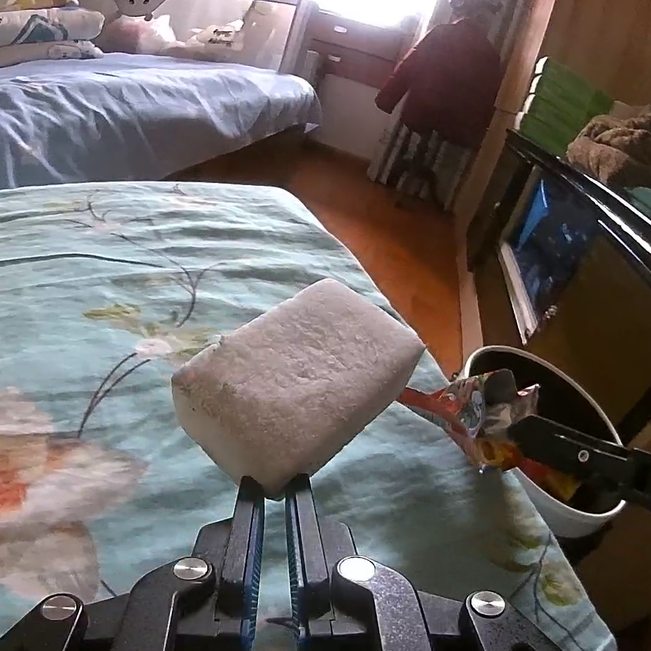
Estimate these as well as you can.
Question: Is the white foam block at <272, 400> more than 9 centimeters wide, edge to edge?
A: Yes
B: No
Answer: B: No

Question: How far away does the white foam block at <272, 400> sit from the point where this was shot?
A: 20.0 centimeters
B: 12.3 centimeters
C: 7.6 centimeters
D: 32.6 centimeters
Answer: B: 12.3 centimeters

